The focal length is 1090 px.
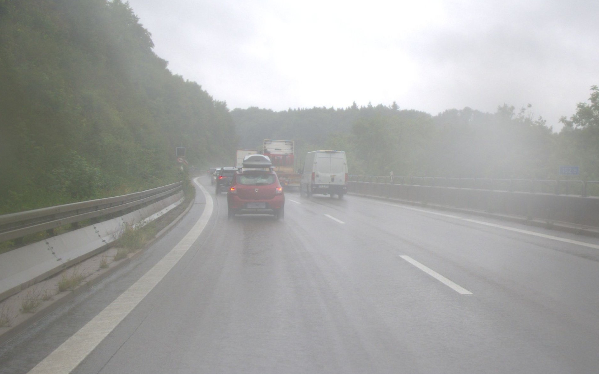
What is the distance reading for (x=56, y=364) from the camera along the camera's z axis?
8568mm

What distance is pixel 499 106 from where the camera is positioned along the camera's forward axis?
100 feet

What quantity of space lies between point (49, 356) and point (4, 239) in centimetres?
375

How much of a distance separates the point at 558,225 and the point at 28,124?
1619cm

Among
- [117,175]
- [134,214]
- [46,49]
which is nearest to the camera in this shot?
[134,214]

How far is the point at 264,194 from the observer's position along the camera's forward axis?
3192 centimetres

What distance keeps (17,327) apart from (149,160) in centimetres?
4319

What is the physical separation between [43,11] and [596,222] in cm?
3729

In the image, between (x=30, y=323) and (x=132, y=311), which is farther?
(x=132, y=311)

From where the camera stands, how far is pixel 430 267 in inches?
671

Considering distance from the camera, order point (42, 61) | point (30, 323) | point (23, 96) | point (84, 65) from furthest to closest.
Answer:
point (84, 65) > point (42, 61) > point (23, 96) > point (30, 323)

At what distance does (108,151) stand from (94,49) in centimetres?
2845

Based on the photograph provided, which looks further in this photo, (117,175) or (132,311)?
(117,175)

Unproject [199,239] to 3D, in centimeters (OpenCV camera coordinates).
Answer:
(-217, 113, 2377)

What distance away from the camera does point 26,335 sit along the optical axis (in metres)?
9.79

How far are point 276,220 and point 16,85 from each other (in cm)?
893

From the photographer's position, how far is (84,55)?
2255 inches

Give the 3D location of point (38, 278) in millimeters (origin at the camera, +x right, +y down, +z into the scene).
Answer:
(-3107, 1080, 12974)

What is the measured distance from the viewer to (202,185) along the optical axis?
53.5 meters

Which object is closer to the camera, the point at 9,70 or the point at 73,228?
the point at 73,228

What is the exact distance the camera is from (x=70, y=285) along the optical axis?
12628mm

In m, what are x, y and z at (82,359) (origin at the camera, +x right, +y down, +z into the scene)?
(-1.75, 1.39, 8.78)

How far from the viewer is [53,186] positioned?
92.7ft
